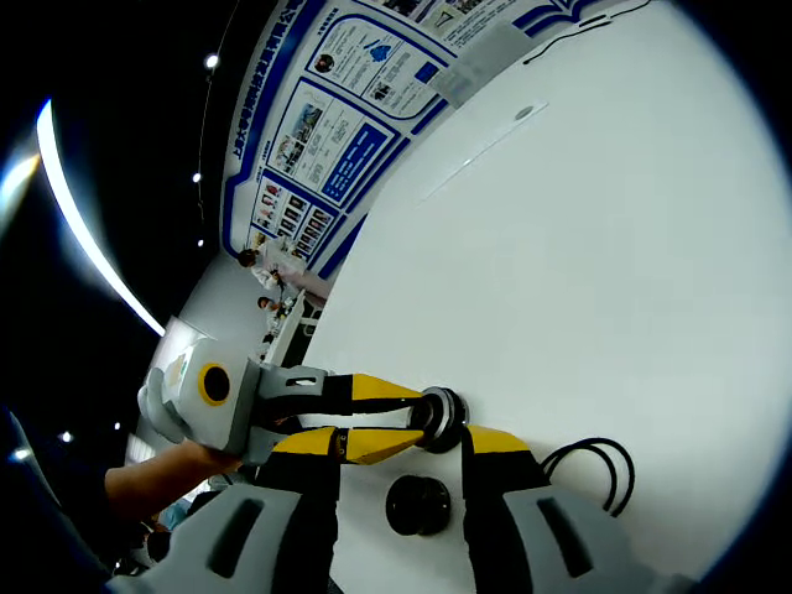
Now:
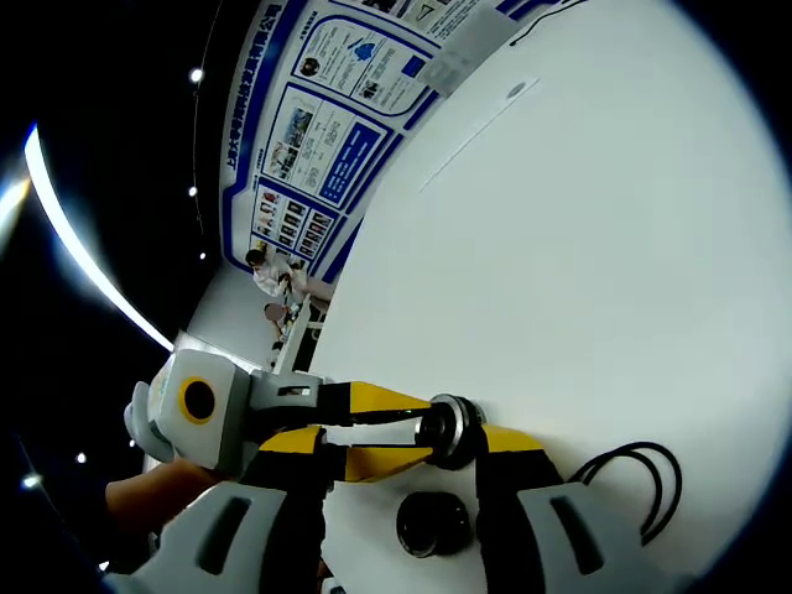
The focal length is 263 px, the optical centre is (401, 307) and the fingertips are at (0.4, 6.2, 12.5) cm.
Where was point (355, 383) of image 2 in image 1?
[357, 375]
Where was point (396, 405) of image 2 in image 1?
[392, 394]
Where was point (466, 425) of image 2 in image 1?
[452, 414]
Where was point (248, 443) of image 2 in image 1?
[255, 428]
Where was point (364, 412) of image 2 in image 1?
[364, 400]
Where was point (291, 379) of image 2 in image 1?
[298, 371]
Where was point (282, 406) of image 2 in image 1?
[290, 395]
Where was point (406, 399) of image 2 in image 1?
[401, 389]
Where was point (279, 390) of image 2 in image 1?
[287, 381]
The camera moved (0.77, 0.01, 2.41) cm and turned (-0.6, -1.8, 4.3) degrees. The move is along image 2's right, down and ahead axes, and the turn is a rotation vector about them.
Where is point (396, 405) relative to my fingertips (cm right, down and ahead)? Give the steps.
Match in image 1: (392, 394)
Lens distortion: small
With the camera's turn undone = (392, 394) rotated by (0.6, 1.8, -4.3) degrees = (407, 391)
Disparity in y = 391 - 405 = -14 px
Pixels from centre = 391 - 307 = 84 px
Depth = (focal length * move down - pixels from centre * move ahead) / disparity = (263 * 0.01 - 84 * 2.41) / (-14) = (2.63 - 202.44) / (-14) = -199.81 / (-14) = 14.3 cm
Right of the camera ~ -0.3 cm
Down from the camera ~ 5.6 cm
Offset = (right, down, depth) - fingertips = (-0.3, 5.6, 14.3) - (0.4, 6.2, 12.5) = (-0.7, -0.6, 1.8) cm
Between the fingers? no
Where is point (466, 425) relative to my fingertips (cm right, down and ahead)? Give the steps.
Match in image 1: (452, 414)
Lens distortion: too large to triangulate
Estimated depth ~ 12.0 cm
Right of the camera ~ 3.3 cm
Down from the camera ~ 6.0 cm
Offset = (right, down, depth) - fingertips = (3.3, 6.0, 12.0) - (0.4, 6.2, 12.5) = (2.9, -0.2, -0.5) cm
Between the fingers? maybe
